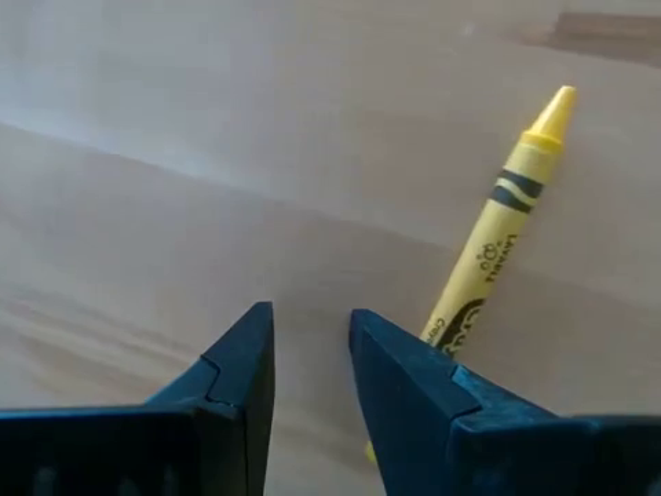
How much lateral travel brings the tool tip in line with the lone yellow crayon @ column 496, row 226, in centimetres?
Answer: right by 3.3 cm
